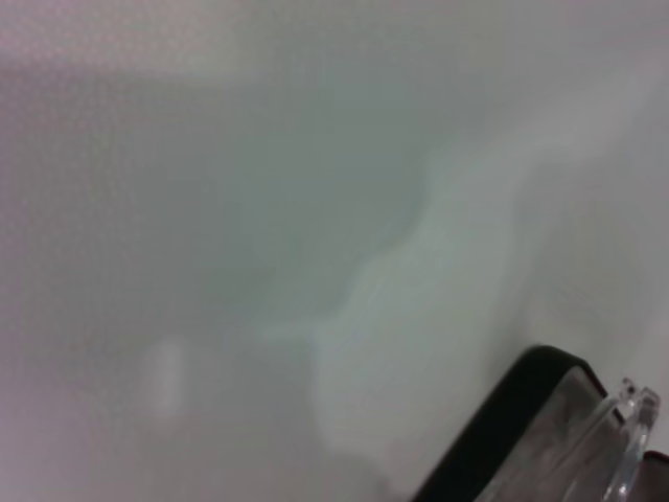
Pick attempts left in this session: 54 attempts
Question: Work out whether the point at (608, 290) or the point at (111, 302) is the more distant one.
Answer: The point at (608, 290).

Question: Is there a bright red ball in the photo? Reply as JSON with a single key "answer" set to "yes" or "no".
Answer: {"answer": "no"}

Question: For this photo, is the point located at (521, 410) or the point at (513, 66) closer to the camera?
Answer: The point at (513, 66).

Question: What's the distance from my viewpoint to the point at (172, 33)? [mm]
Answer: 99 millimetres.

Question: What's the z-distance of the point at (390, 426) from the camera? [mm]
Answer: 164 millimetres.

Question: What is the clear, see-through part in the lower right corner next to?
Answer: It is next to a dark-edged grey piece.

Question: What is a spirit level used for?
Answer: A spirit level is used to check whether a surface is perfectly horizontal or vertical.

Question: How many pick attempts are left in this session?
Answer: 54 attempts

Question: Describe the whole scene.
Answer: Most of the view is a pale, greyish surface with soft shadows and faint reflections. In the lower right corner there is a grey piece with a thick black edge, along with a clear, see-through part.

